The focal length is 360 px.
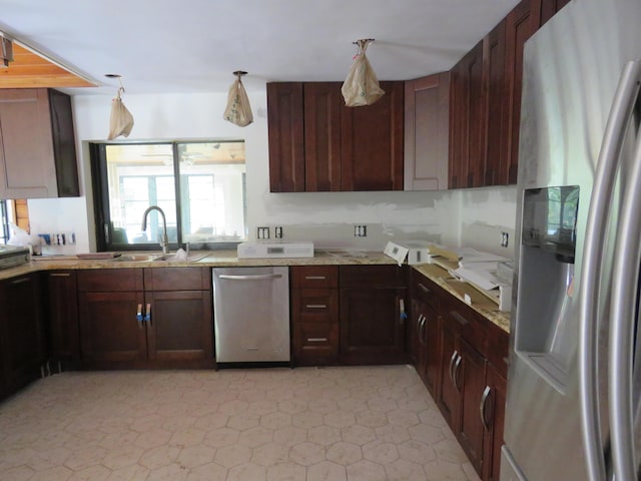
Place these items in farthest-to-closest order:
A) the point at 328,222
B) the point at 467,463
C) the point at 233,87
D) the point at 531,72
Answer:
the point at 328,222 > the point at 233,87 > the point at 467,463 > the point at 531,72

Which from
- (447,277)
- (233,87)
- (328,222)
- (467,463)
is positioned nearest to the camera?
(467,463)

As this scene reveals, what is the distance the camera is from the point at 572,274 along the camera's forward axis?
2.95 ft

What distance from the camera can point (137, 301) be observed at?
2.75m

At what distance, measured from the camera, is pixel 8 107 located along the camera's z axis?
9.18 feet

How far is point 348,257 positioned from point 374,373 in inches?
35.1

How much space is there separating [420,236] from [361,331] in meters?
1.01

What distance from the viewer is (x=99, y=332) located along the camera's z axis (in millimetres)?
2773

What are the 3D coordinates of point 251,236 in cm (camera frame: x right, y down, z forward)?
(-60, -3, 319)

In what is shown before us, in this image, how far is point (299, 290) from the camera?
8.98 ft

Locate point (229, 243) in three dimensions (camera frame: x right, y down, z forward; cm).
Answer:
(-84, 2, 334)

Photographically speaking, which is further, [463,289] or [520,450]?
[463,289]

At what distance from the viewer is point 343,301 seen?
2.74m

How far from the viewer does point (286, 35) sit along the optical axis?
2.03 m

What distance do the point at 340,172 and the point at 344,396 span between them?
64.5 inches

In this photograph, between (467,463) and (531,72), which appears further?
(467,463)

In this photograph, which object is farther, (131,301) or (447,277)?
(131,301)

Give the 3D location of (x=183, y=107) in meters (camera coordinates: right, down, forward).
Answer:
(-1.17, -1.13, 3.08)

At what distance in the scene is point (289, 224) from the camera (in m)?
3.19

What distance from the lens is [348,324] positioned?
276 cm

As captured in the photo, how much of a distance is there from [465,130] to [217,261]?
77.2 inches

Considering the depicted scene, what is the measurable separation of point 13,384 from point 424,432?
268 centimetres

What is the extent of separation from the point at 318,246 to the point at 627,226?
273cm
